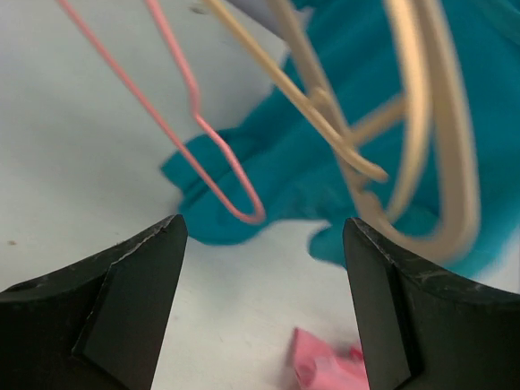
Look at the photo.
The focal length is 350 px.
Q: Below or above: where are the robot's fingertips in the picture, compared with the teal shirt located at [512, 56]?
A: Below.
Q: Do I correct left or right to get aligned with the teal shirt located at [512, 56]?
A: Right.
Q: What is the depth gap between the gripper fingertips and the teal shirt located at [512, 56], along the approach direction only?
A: 10.9 centimetres.
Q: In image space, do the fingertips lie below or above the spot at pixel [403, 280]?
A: Above.
